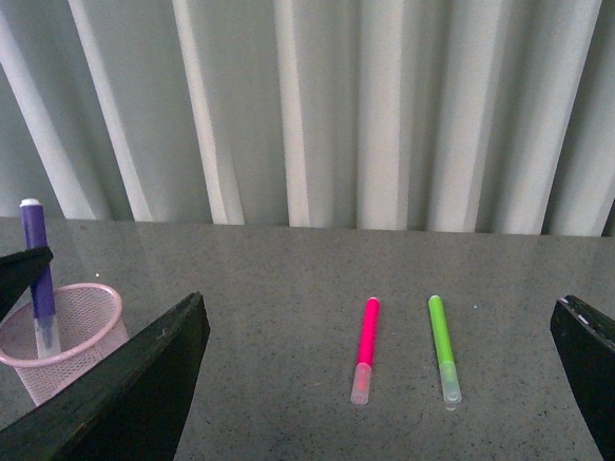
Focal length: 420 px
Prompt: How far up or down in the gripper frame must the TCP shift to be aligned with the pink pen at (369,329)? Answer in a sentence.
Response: Go 26.1 cm down.

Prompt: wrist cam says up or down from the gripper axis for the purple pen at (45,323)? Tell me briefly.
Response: Should be down.

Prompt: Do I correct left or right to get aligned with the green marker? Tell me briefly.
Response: My answer: right.

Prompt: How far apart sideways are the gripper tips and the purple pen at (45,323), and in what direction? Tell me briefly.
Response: Roughly 23.3 cm to the left.

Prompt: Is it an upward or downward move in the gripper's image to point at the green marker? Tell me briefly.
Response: Direction: down.

